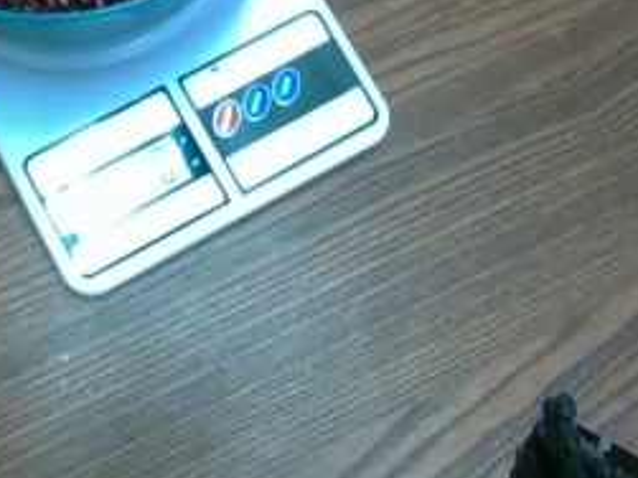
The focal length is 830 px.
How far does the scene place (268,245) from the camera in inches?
13.97

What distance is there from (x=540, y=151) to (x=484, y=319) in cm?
7.9

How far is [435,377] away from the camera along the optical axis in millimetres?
357

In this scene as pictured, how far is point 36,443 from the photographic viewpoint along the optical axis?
32.2 centimetres

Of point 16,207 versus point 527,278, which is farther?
point 527,278

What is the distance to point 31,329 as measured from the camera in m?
0.33

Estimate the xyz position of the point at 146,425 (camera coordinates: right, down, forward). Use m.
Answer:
(-0.070, 0.075, 0.332)

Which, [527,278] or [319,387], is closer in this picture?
[319,387]

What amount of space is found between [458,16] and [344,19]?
52 mm

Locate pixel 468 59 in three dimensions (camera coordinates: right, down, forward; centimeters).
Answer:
(6.5, -8.1, 38.8)

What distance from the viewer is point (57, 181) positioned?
1.060 ft

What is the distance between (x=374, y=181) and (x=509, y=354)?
0.288 feet

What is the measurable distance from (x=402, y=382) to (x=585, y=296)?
0.280 ft

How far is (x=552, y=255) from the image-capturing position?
377mm

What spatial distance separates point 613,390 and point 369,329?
0.324 ft

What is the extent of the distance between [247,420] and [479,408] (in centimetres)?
9.2

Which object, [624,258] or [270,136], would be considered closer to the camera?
[270,136]

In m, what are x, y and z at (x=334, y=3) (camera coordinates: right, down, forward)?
(0.006, -0.108, 0.383)

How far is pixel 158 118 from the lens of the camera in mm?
335

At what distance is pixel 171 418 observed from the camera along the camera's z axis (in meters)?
0.33

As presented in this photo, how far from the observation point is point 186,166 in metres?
0.34
